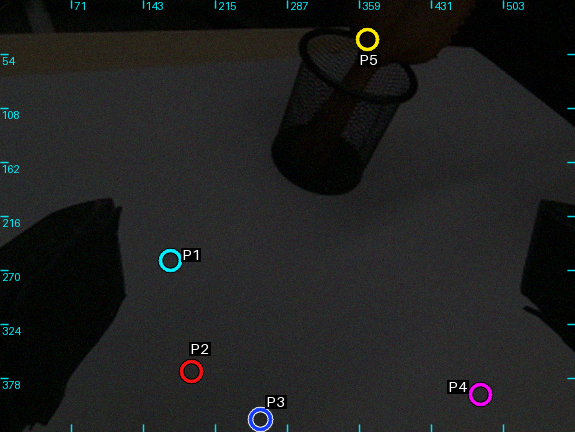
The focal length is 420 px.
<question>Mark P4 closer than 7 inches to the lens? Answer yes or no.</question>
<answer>No.</answer>
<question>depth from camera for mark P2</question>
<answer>8.9 inches.</answer>
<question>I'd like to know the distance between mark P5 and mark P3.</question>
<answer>10.5 inches.</answer>
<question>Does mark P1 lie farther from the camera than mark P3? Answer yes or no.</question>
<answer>Yes.</answer>
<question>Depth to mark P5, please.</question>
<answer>12.1 inches.</answer>
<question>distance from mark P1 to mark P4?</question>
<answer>8.5 inches.</answer>
